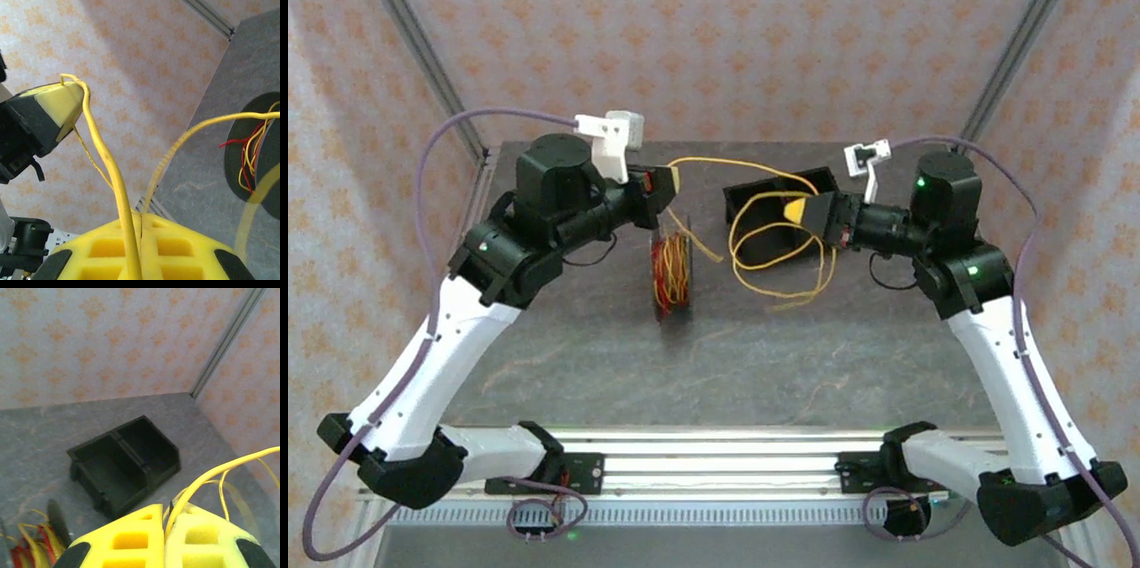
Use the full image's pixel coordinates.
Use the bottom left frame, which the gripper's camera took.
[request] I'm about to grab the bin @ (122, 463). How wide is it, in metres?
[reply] ~0.240 metres
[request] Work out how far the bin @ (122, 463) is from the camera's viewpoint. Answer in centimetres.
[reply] ~57.2 centimetres
